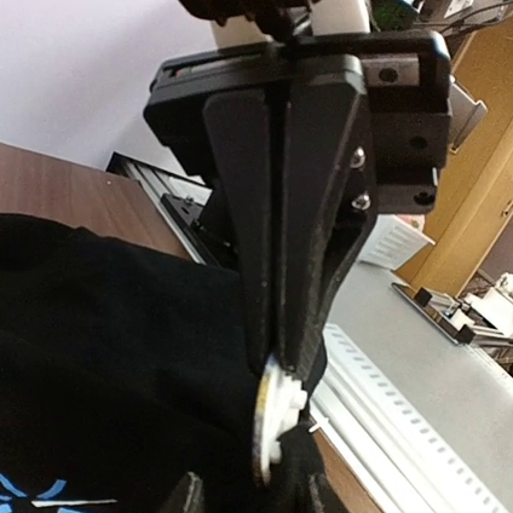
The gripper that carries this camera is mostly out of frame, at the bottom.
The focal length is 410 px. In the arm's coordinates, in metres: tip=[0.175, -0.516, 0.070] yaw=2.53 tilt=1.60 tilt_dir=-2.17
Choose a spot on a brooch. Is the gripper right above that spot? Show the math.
Brooch: pixel (271, 428)
Spot straight below the gripper: (254, 492)
Offset right in the image ~ -0.002 m
Offset up in the image ~ 0.010 m
Image right, in the arm's axes = (cos(yaw), sin(yaw)) = (cos(2.53), sin(2.53)) = (-0.819, 0.574)
Image up, in the arm's axes = (-sin(yaw), cos(yaw)) = (-0.574, -0.819)
Move = offset right * image right + offset up * image up = -0.002 * (-0.819, 0.574) + 0.010 * (-0.574, -0.819) = (-0.004, -0.009) m
New position = tip + move = (0.175, -0.516) + (-0.004, -0.009) = (0.171, -0.525) m
Distance to move = sqrt((-0.004)**2 + (-0.009)**2) = 0.010 m
Lined up (within 0.02 m)? 0.010 < 0.02, so yes
